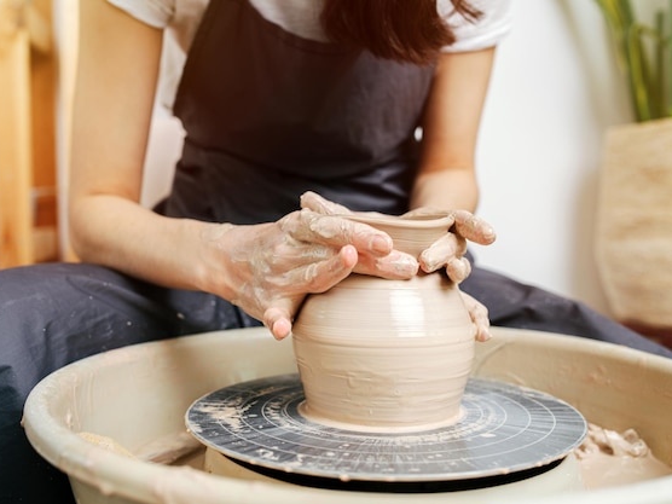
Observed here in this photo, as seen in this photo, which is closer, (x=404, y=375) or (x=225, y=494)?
(x=225, y=494)

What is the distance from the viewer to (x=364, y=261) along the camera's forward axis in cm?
74

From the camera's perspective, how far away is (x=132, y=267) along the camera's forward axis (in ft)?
3.40

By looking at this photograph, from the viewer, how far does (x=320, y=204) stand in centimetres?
80

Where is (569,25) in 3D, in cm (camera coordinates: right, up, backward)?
(72, 69, -225)

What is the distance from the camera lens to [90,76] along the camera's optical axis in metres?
1.12

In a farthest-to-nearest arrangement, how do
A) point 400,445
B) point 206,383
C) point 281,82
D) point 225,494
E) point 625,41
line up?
point 625,41 > point 281,82 > point 206,383 > point 400,445 > point 225,494

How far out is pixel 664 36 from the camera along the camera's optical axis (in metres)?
2.15

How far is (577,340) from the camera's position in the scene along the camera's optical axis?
40.3 inches

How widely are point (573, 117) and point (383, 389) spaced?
5.88 ft

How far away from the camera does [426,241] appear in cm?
77

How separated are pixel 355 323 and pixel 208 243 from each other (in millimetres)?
257

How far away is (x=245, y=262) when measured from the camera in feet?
2.72

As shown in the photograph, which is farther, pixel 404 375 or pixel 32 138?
pixel 32 138

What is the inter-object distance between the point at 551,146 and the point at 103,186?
5.15ft

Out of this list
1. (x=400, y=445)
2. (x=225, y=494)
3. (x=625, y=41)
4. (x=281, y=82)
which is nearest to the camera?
(x=225, y=494)

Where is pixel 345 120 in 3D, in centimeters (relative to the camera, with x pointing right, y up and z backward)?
(2, 23, -127)

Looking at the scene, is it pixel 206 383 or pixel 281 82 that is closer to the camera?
pixel 206 383

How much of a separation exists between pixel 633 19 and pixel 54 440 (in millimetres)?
2025

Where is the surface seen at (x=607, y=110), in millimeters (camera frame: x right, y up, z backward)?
(850, 443, -2305)

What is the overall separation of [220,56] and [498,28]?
51cm

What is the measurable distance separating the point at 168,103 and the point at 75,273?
0.63m

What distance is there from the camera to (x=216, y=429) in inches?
29.2
